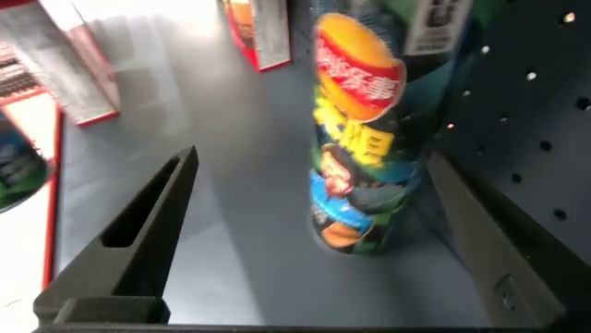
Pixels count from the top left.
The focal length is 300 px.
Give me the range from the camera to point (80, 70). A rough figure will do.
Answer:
roughly 31 centimetres
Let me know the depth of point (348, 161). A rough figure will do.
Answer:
roughly 16 centimetres
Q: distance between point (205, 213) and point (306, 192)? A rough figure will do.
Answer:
roughly 10 centimetres
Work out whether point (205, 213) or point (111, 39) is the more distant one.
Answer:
point (111, 39)
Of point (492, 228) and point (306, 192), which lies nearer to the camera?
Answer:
point (492, 228)
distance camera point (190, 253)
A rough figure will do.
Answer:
roughly 26 centimetres
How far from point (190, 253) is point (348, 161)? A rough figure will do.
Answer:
roughly 17 centimetres
